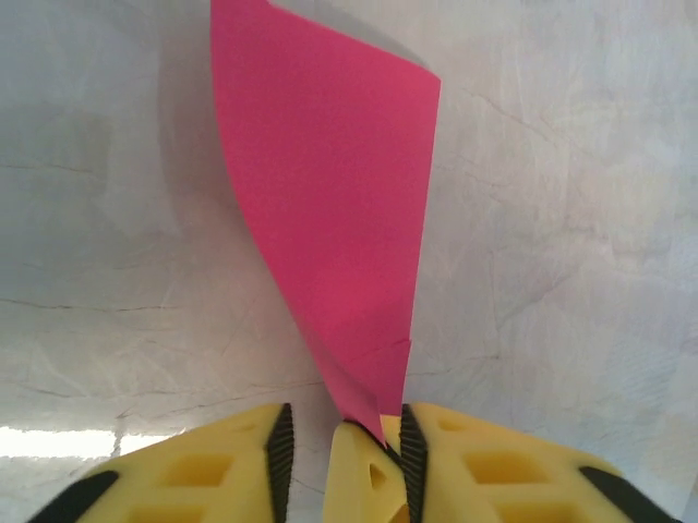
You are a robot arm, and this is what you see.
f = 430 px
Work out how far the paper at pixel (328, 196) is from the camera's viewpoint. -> About 12.0 cm.
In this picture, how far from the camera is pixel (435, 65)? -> About 15.9 cm from the camera.
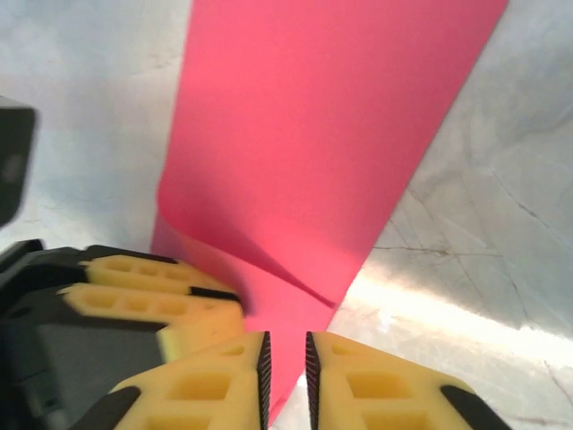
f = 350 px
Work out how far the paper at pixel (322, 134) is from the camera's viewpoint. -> About 11.2 cm.
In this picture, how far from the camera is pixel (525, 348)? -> About 9.5 cm from the camera.
